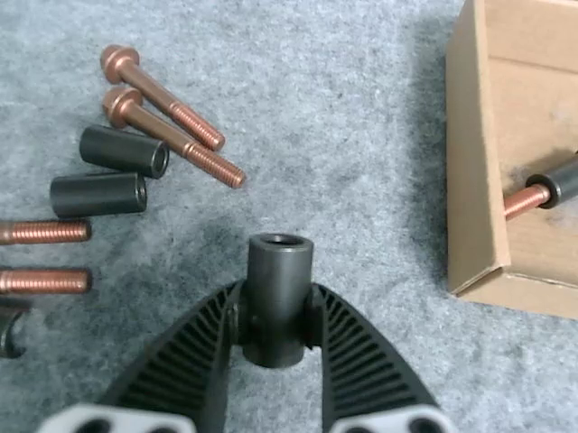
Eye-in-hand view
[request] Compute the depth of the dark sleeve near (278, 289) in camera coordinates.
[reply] 118 mm
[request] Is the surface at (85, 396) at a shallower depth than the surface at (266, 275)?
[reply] No
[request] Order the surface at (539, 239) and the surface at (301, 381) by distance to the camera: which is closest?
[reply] The surface at (301, 381)
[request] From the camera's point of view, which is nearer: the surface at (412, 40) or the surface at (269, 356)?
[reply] The surface at (269, 356)
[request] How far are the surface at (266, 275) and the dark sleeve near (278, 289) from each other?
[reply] 5 mm
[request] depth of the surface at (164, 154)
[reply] 180 mm
